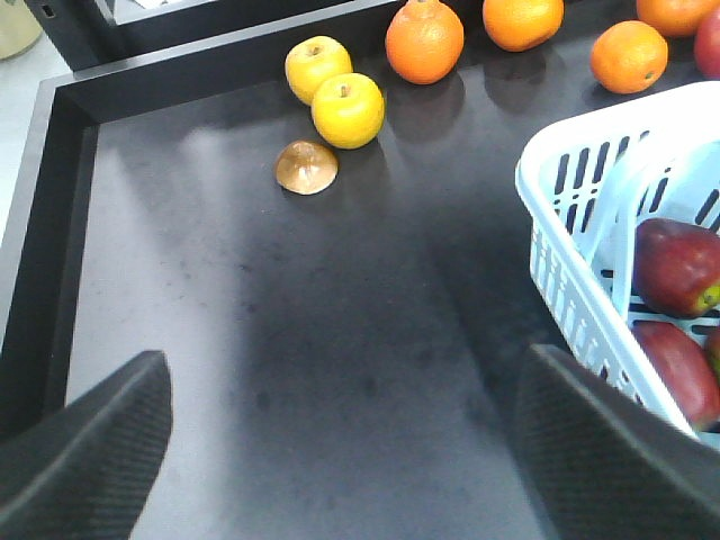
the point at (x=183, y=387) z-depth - 501 mm
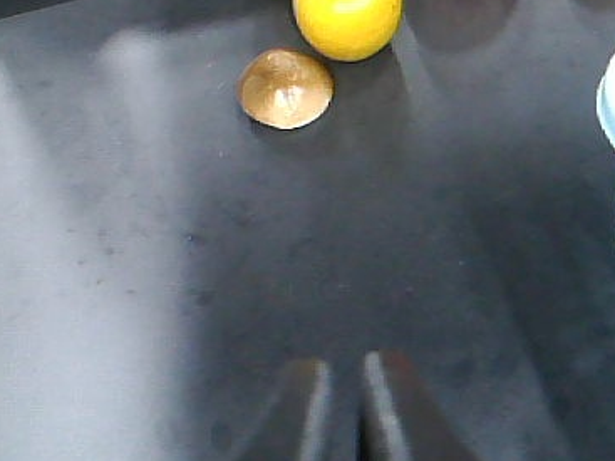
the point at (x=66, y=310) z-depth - 561 mm
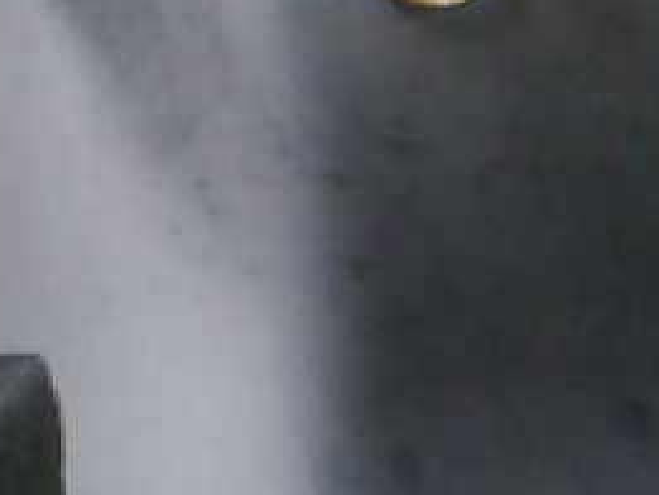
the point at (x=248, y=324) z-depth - 557 mm
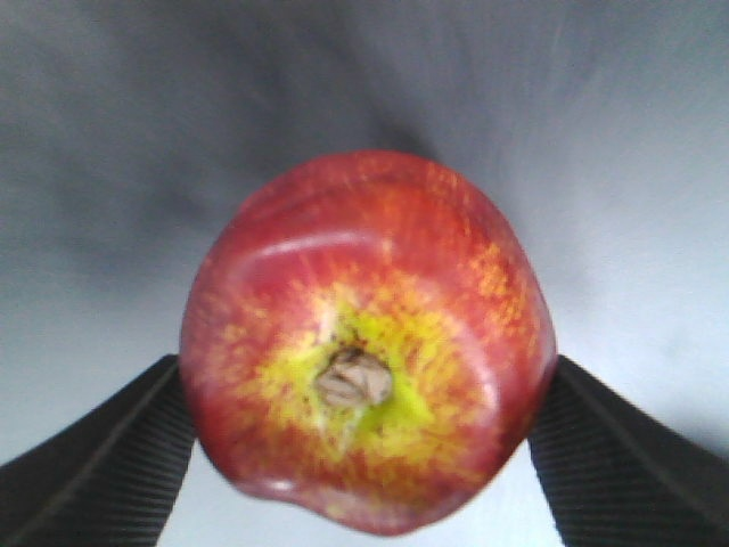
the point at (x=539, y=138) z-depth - 195 mm
